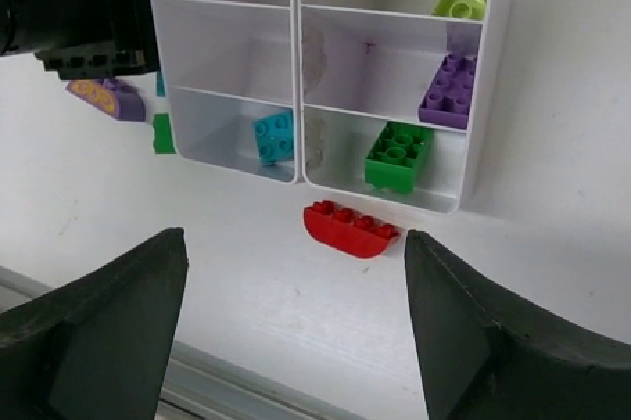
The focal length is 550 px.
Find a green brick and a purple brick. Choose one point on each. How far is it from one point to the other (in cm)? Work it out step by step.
Green brick: at (400, 153), depth ≈ 35.2 cm
Purple brick: at (445, 107), depth ≈ 32.2 cm
Difference in the image plane ≈ 3.4 cm
Depth difference = 35.2 − 32.2 = 3.0 cm
Straight-line distance = √(difference in the image plane² + depth difference²) = √(3.4² + 3.0²) = 4.5 cm
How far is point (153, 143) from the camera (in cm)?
46.2
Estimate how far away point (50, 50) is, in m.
0.339
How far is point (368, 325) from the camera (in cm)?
39.3
